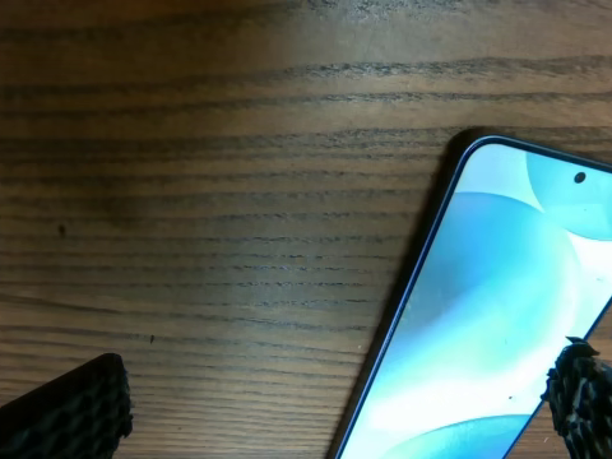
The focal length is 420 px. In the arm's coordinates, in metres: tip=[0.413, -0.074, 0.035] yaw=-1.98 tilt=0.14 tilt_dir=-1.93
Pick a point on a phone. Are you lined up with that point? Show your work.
Phone: pixel (550, 217)
Going straight down, the gripper lands at: (308, 280)
Offset right in the picture ≈ 0.072 m
Offset up in the picture ≈ 0.023 m
Picture right, in the arm's axes = (cos(yaw), sin(yaw)) = (cos(-1.98), sin(-1.98)) = (-0.398, -0.917)
Picture up, in the arm's axes = (-sin(yaw), cos(yaw)) = (0.917, -0.398)
Move = offset right · picture right + offset up · picture up = 0.072 · (-0.398, -0.917) + 0.023 · (0.917, -0.398) = (-0.008, -0.075) m
New position = tip + move = (0.413, -0.074) + (-0.008, -0.075) = (0.405, -0.149) m
Length of the move = √((-0.008)² + (-0.075)²) = 0.075 m
Lined up (within 0.02 m)? 0.075 ≥ 0.02, so no
